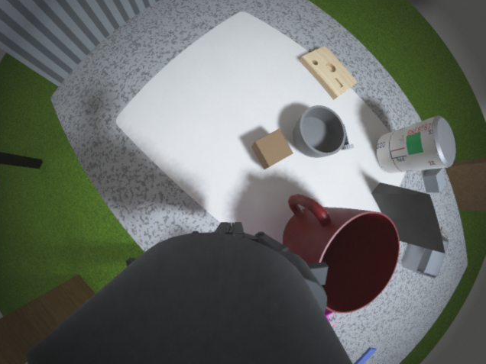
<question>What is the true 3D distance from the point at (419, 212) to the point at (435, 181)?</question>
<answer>~0.159 meters.</answer>
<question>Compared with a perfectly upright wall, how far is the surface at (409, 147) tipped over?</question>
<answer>~0°.</answer>
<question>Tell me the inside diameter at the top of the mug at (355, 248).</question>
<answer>~0.091 meters.</answer>
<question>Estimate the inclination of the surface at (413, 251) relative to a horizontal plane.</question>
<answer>~90°.</answer>
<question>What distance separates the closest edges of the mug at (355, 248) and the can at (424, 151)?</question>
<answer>~0.115 meters.</answer>
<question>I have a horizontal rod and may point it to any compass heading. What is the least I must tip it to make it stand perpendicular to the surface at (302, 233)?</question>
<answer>~3°.</answer>
